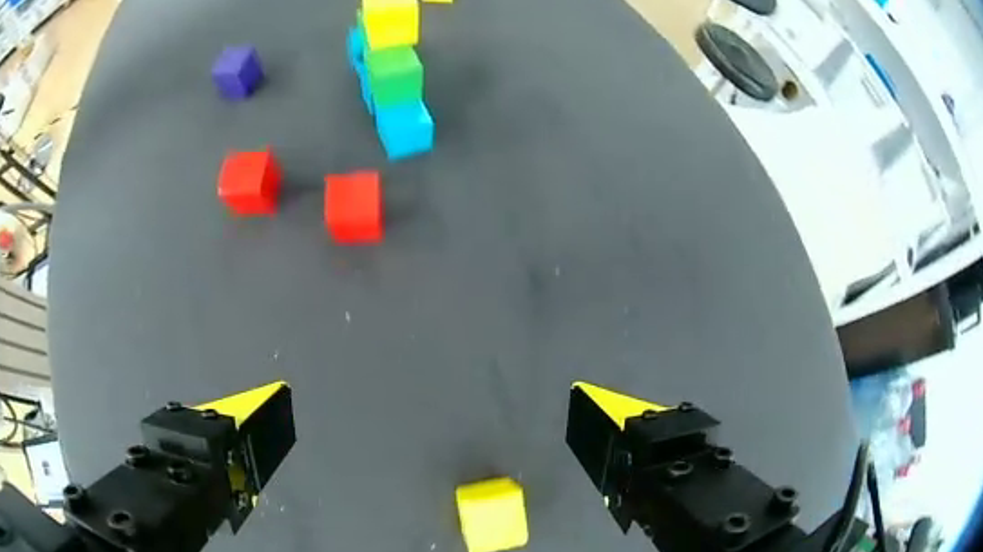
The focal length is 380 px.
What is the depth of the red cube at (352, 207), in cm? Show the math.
True size ≈ 4.1 cm
Edges: (350, 173), (355, 244)
Apparent size = √((355 - 350)² + (244 - 173)²) = 71 px
Distance from the camera = focal length × true size / apparent size = 380 × 4.1 / 71 = 21.9 cm
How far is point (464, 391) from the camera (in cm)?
20.0
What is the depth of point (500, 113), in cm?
27.0
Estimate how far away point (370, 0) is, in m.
0.186
